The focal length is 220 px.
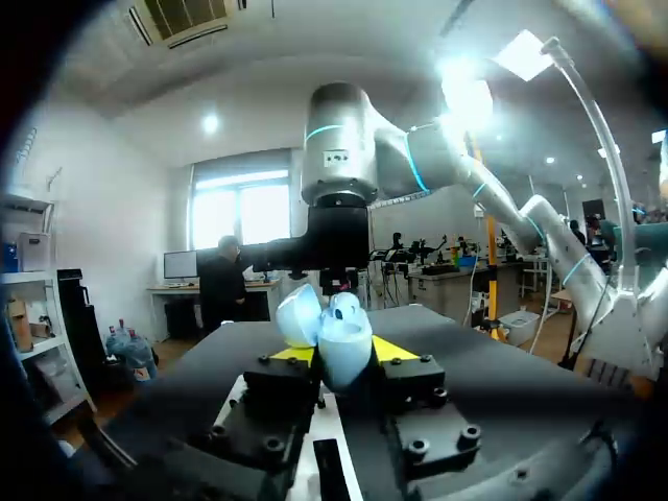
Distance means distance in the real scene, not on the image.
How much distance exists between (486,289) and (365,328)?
1.940 metres

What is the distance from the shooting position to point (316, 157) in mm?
227

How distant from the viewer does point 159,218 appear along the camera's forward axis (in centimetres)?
219.6

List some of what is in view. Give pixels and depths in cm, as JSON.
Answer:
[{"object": "case", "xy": [336, 332], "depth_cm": 10.3}]

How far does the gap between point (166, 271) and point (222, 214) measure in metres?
1.143

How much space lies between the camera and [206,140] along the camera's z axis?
6.968 feet

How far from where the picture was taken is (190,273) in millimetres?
2235

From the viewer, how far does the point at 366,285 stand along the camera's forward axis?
2469 millimetres

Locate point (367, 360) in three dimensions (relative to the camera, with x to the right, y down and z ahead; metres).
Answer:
(0.012, 0.054, 0.103)

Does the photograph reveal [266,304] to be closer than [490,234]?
No

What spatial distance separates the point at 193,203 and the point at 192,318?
5.483 feet

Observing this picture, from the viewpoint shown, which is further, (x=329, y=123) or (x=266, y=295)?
(x=266, y=295)

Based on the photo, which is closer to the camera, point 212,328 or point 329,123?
point 329,123

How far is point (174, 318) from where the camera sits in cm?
221.3

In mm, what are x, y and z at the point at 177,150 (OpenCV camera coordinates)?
(-2250, -1418, 2094)

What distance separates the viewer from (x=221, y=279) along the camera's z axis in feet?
4.840

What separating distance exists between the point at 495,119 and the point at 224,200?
392.3 cm

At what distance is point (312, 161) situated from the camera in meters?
0.230
